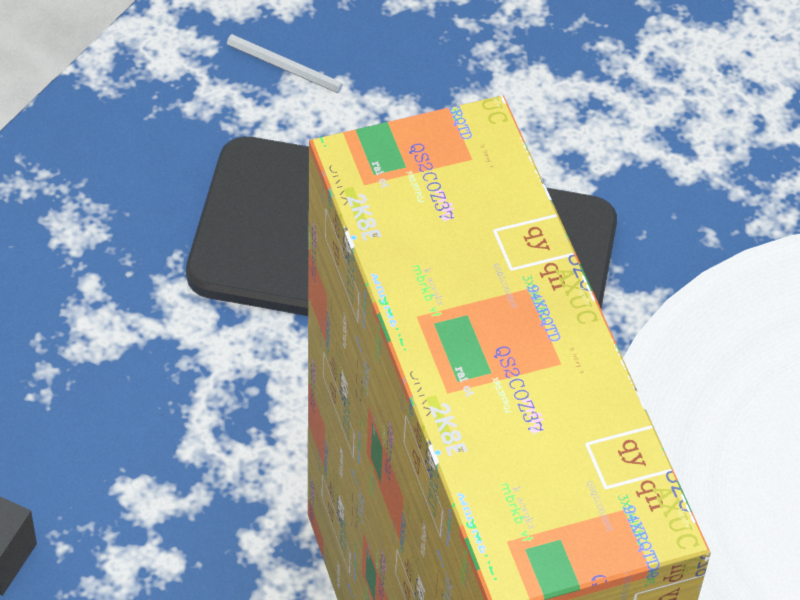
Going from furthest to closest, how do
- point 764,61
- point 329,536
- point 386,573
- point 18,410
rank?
1. point 764,61
2. point 18,410
3. point 329,536
4. point 386,573

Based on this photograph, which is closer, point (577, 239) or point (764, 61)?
point (577, 239)

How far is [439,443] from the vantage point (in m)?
0.604

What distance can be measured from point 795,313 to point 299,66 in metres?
0.209

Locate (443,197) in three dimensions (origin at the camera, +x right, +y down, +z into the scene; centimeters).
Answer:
(1.1, -2.7, 64.8)

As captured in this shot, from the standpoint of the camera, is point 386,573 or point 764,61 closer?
point 386,573

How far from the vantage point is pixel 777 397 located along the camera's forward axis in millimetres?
848

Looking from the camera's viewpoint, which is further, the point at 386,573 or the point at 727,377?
the point at 727,377

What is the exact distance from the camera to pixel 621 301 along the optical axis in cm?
87.4

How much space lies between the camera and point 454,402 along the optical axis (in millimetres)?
611

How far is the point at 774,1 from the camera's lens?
3.148ft

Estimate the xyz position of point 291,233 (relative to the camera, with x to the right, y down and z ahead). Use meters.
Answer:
(-0.038, -0.024, 0.877)

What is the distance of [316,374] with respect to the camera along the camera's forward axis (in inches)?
28.97

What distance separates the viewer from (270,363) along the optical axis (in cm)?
85.4

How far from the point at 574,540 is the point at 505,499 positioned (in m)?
0.020

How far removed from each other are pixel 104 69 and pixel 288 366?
15.1 centimetres

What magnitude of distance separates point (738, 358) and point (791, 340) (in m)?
0.021

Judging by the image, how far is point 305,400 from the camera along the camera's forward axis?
0.846m

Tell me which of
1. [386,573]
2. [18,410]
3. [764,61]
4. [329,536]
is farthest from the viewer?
[764,61]

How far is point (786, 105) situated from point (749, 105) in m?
0.014

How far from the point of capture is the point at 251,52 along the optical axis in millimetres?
932

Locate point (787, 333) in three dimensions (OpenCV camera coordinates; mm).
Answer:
(134, 12, 857)

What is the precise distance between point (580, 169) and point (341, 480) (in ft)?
0.706
